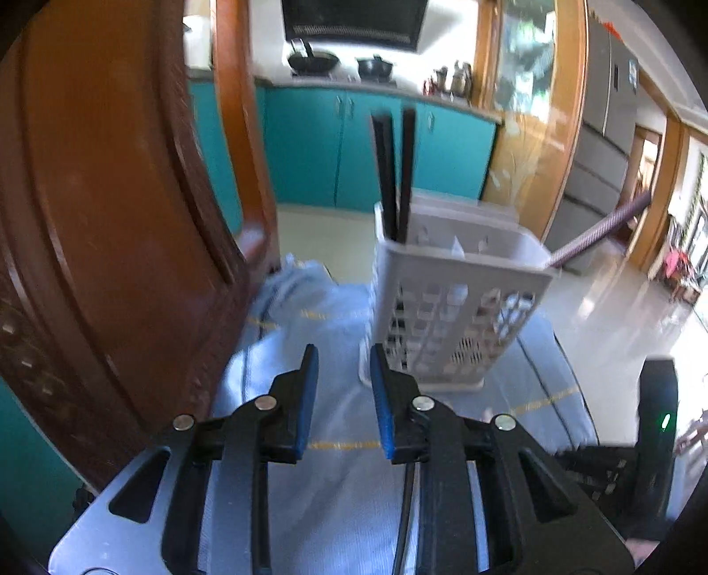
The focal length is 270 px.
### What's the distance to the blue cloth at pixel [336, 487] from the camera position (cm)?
approx. 17.0 cm

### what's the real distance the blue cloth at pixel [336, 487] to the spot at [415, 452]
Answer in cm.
approx. 15.6 cm

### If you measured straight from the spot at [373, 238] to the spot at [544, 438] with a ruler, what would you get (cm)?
approx. 130.7 cm

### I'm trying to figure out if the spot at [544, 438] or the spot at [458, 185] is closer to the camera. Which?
the spot at [544, 438]

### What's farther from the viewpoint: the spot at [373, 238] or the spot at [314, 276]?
the spot at [373, 238]

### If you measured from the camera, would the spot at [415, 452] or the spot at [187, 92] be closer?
the spot at [415, 452]

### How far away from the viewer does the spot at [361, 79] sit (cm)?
approx. 128.9 cm

